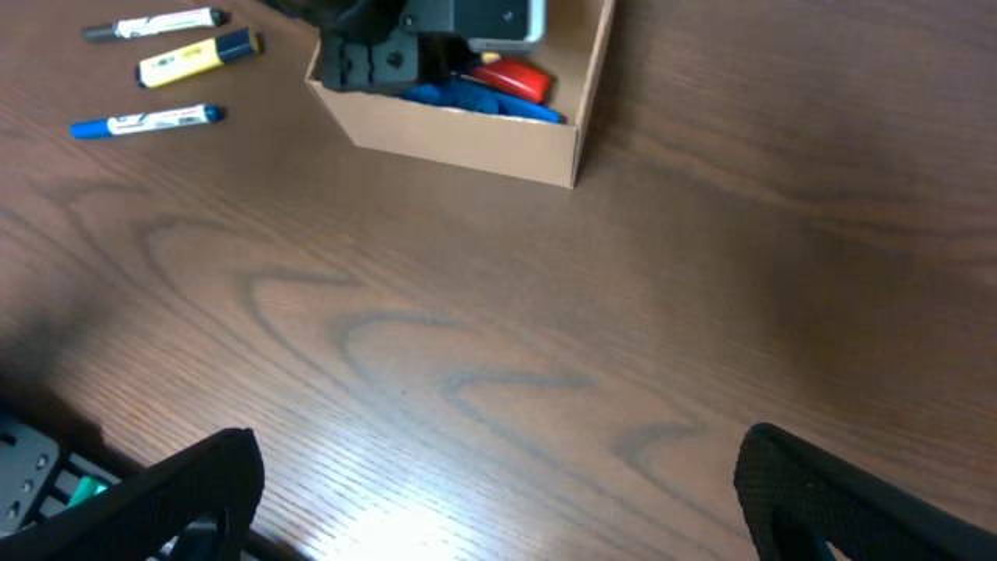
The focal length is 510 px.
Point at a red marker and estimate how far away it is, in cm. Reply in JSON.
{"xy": [507, 75], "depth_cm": 39.8}
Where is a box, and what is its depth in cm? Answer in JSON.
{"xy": [524, 148], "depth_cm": 35.8}
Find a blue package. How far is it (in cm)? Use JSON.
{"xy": [458, 94], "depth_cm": 39.7}
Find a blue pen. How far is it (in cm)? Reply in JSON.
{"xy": [206, 114], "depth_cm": 44.3}
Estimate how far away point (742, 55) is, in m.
0.424
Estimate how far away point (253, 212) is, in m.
0.434
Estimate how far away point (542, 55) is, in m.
0.438
